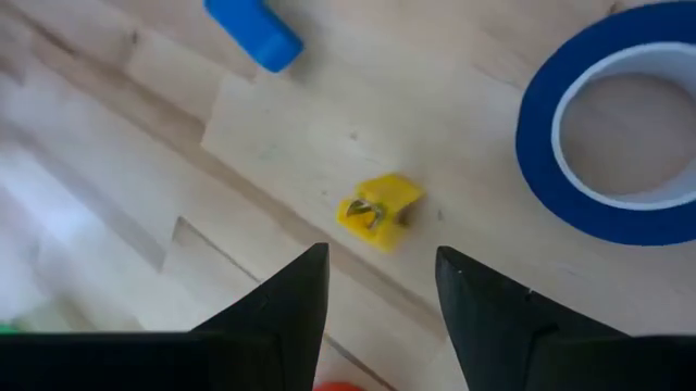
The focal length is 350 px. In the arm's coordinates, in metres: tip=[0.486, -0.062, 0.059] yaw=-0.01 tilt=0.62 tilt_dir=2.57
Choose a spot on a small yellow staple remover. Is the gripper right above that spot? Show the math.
Small yellow staple remover: pixel (378, 210)
Spot straight below the gripper: (423, 244)
Offset right in the picture ≈ -0.004 m
Offset up in the picture ≈ 0.015 m
Picture right, in the arm's axes = (cos(yaw), sin(yaw)) = (cos(-0.01), sin(-0.01)) = (1.000, -0.010)
Picture up, in the arm's axes = (-sin(yaw), cos(yaw)) = (0.010, 1.000)
Move = offset right * picture right + offset up * picture up = -0.004 * (1.000, -0.010) + 0.015 * (0.010, 1.000) = (-0.004, 0.015) m
Target = tip + move = (0.486, -0.062) + (-0.004, 0.015) = (0.482, -0.047) m
Distance to move = sqrt((-0.004)^2 + 0.015^2) = 0.016 m
Lined up (within 0.02 m)? 0.016 < 0.02, so yes
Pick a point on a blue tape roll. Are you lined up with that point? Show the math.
Blue tape roll: pixel (620, 129)
Spot straight below the gripper: (423, 244)
Offset right in the picture ≈ 0.064 m
Offset up in the picture ≈ 0.041 m
Picture right, in the arm's axes = (cos(yaw), sin(yaw)) = (cos(-0.01), sin(-0.01)) = (1.000, -0.010)
Picture up, in the arm's axes = (-sin(yaw), cos(yaw)) = (0.010, 1.000)
Move = offset right * picture right + offset up * picture up = 0.064 * (1.000, -0.010) + 0.041 * (0.010, 1.000) = (0.064, 0.040) m
Target = tip + move = (0.486, -0.062) + (0.064, 0.040) = (0.550, -0.022) m
Distance to move = sqrt(0.064^2 + 0.040^2) = 0.075 m
Lined up (within 0.02 m)? 0.075 >= 0.02, so no
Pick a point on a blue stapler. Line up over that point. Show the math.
Blue stapler: pixel (253, 32)
Spot straight below the gripper: (423, 244)
Offset right in the picture ≈ -0.055 m
Offset up in the picture ≈ 0.082 m
Picture right, in the arm's axes = (cos(yaw), sin(yaw)) = (cos(-0.01), sin(-0.01)) = (1.000, -0.010)
Picture up, in the arm's axes = (-sin(yaw), cos(yaw)) = (0.010, 1.000)
Move = offset right * picture right + offset up * picture up = -0.055 * (1.000, -0.010) + 0.082 * (0.010, 1.000) = (-0.054, 0.083) m
Target = tip + move = (0.486, -0.062) + (-0.054, 0.083) = (0.432, 0.021) m
Distance to move = sqrt((-0.054)^2 + 0.083^2) = 0.099 m
Lined up before the move (within 0.02 m)? 0.099 >= 0.02, so no
